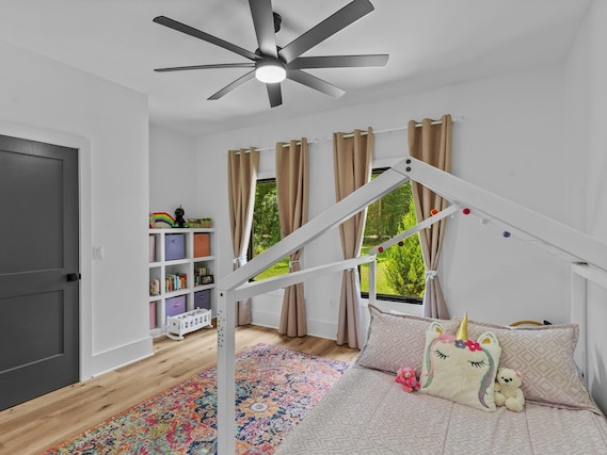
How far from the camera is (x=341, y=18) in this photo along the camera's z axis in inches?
66.4

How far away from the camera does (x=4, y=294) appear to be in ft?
7.78

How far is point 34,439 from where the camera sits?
79.8 inches

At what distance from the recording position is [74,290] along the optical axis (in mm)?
2778

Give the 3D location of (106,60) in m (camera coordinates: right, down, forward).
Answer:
(-1.56, -1.32, 2.64)

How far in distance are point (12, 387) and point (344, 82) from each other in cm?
359

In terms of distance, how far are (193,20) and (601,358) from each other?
3032 millimetres

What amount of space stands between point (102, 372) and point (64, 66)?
8.51 feet

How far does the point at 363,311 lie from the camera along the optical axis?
145 inches

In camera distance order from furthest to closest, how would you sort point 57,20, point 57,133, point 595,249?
point 57,133 → point 57,20 → point 595,249

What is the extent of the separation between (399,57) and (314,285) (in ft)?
8.15

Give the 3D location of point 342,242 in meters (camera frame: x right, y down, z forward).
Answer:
(0.42, 0.16, 3.71)

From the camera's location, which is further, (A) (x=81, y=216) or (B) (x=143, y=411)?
(A) (x=81, y=216)

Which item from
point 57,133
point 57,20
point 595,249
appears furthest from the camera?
point 57,133

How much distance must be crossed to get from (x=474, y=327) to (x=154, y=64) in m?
2.94

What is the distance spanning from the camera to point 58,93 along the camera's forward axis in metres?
2.68

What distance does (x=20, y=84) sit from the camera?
8.06 ft

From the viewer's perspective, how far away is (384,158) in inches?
141

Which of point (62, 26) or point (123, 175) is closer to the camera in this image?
point (62, 26)

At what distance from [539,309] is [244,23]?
3.19m

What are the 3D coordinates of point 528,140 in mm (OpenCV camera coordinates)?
(1901, -739, 2979)

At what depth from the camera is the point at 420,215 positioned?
10.8ft
